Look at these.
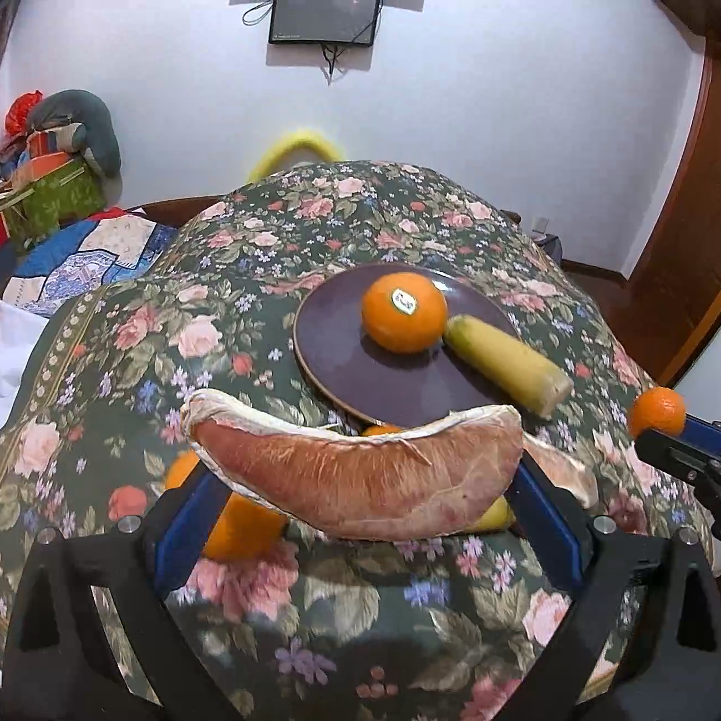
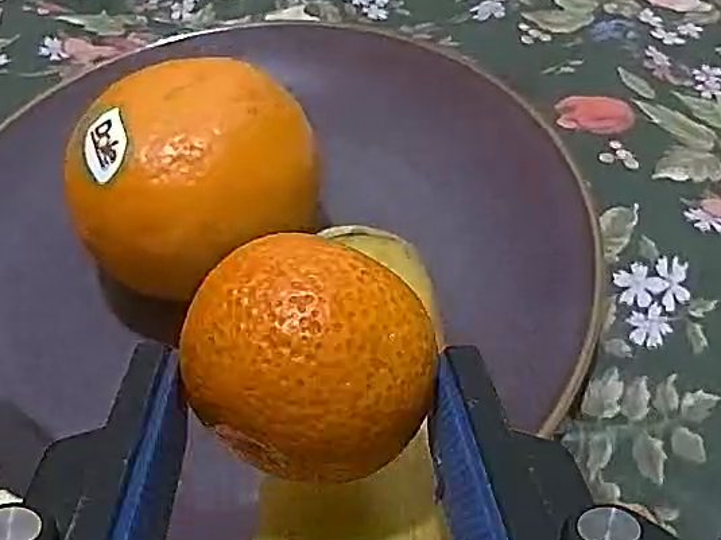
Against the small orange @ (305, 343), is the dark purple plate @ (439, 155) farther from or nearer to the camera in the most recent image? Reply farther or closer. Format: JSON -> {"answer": "farther"}
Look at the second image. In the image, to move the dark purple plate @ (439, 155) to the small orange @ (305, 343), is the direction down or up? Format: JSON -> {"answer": "down"}
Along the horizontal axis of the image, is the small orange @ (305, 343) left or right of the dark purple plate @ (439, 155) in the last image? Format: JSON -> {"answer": "left"}
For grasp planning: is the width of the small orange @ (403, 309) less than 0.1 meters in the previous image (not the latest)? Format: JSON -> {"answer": true}
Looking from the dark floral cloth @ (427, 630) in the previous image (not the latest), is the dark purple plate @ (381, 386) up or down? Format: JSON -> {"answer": "up"}
